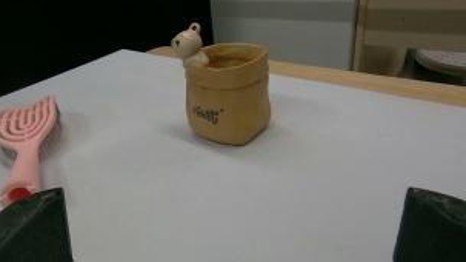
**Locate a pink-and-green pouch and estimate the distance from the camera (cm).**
no pink-and-green pouch in this image

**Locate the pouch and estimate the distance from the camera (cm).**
<228, 91>, 29 centimeters

